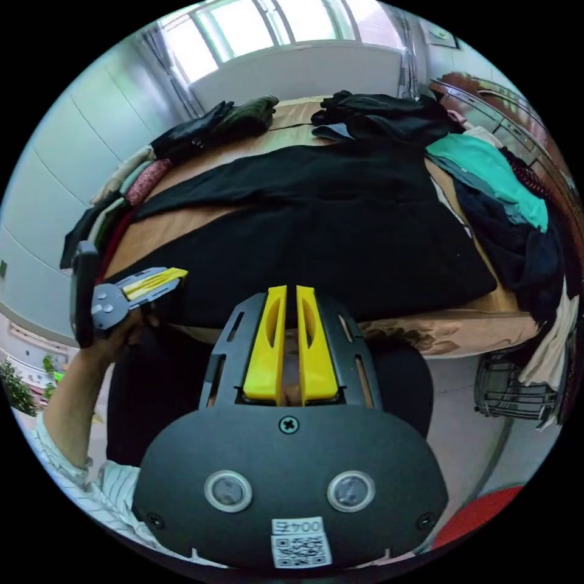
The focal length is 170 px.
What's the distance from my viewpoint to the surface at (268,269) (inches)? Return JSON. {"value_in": 10.0}
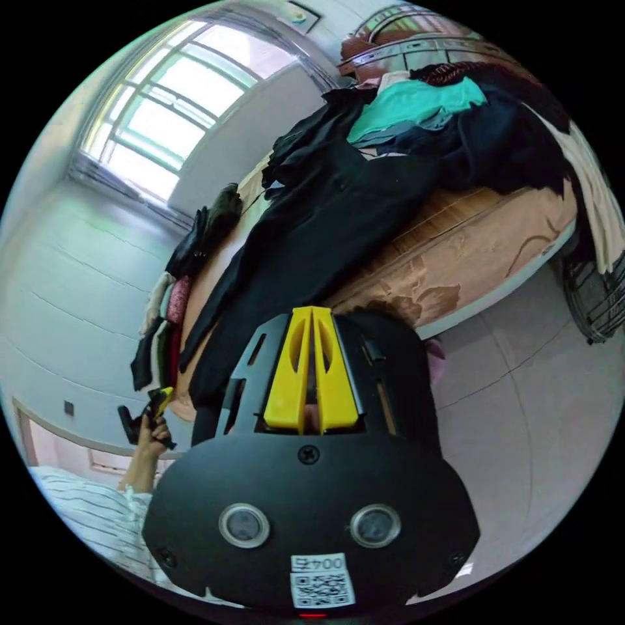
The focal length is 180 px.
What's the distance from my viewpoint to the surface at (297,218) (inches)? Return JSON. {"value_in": 16.6}
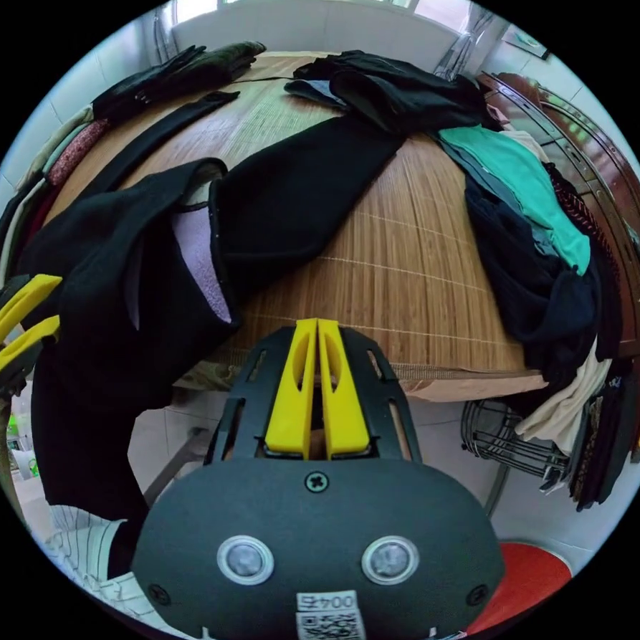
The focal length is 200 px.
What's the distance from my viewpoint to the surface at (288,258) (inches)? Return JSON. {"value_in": 7.2}
